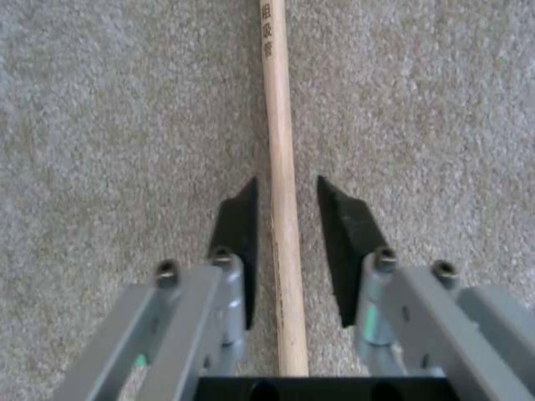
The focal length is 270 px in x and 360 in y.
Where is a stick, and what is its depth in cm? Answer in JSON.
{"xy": [281, 194], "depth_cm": 14.6}
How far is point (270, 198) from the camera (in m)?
0.154
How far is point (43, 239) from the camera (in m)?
0.155
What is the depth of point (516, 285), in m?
0.156
